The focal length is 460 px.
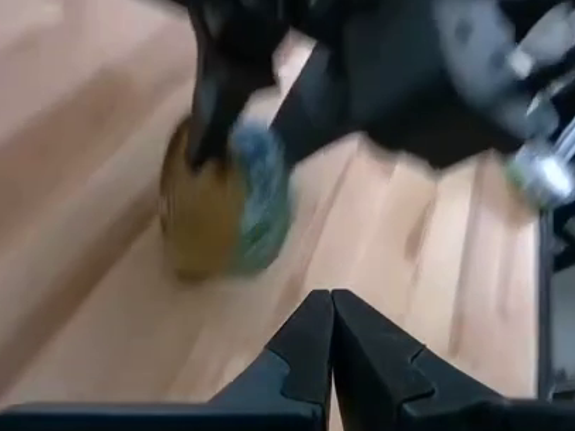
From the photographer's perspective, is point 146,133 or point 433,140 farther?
point 146,133

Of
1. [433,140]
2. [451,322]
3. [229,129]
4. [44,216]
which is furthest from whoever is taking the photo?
[451,322]

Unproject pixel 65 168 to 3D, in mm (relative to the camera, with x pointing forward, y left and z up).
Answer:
(254, 122, 26)

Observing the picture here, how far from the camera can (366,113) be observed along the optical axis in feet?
0.47

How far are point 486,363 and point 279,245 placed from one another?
0.23 meters

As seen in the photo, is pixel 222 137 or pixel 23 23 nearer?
pixel 222 137

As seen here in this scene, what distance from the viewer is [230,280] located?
271 mm

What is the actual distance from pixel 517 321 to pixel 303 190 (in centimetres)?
22.6

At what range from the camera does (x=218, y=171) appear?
0.677ft

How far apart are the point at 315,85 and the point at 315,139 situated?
0.03m

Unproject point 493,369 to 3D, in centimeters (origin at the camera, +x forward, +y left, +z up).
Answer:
(34.7, -16.0, -12.0)

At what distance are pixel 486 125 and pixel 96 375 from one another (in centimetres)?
19.3

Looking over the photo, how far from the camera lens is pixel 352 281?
319mm

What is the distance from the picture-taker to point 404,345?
2.91 inches

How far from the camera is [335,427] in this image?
0.846 ft

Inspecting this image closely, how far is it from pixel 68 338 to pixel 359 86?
0.563 ft

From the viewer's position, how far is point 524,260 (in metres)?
0.45

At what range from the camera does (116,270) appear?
0.24 metres

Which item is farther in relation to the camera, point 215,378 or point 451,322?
point 451,322

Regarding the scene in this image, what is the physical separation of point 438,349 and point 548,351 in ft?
0.45

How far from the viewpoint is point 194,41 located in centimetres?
35.9

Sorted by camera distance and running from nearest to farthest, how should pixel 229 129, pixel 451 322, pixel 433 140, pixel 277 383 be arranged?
pixel 277 383 → pixel 433 140 → pixel 229 129 → pixel 451 322

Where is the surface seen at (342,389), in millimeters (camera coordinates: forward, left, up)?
(87, -11, -34)
